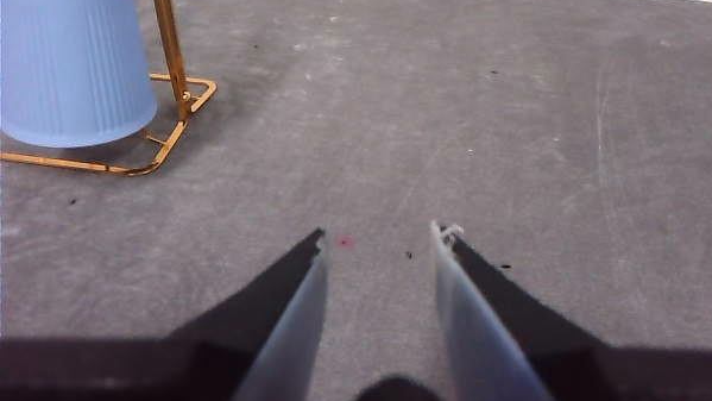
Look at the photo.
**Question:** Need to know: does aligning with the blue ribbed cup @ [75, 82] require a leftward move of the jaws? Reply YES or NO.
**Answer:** YES

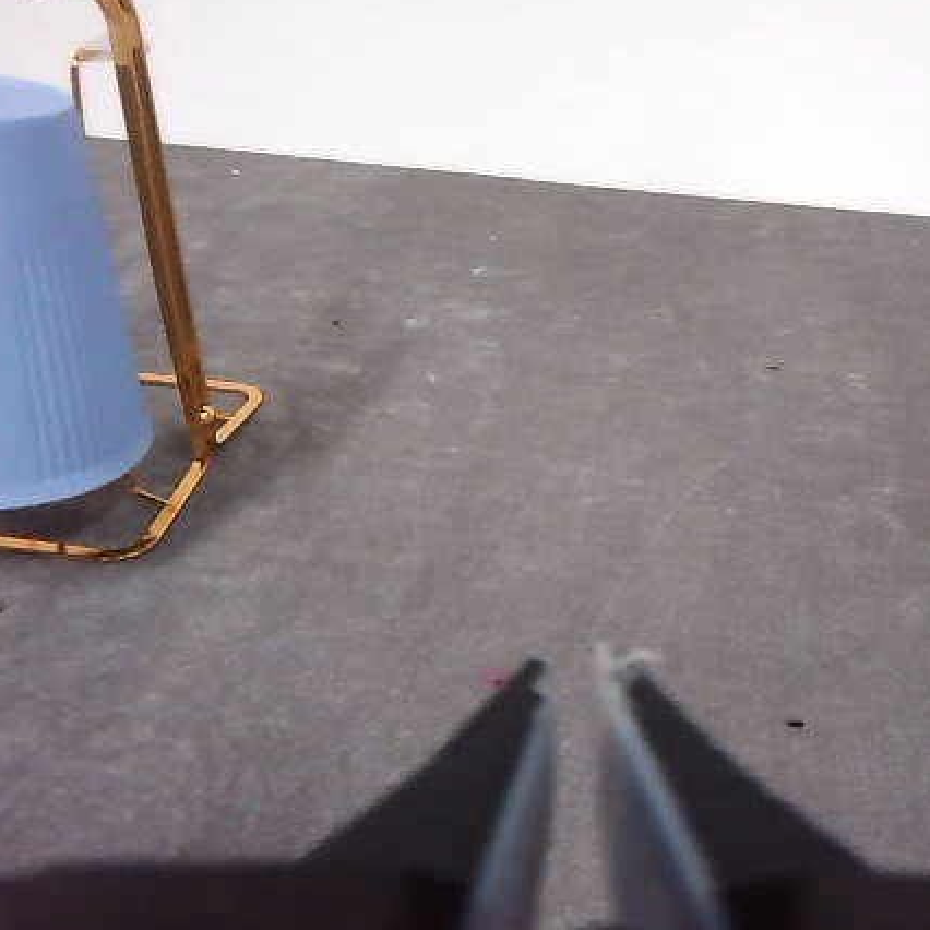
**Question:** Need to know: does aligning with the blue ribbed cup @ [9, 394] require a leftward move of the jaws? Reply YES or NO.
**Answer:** YES

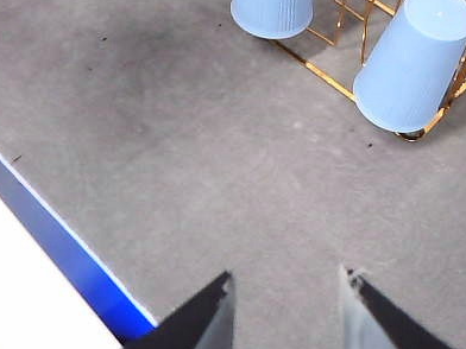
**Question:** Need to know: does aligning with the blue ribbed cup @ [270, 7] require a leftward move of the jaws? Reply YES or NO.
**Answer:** YES

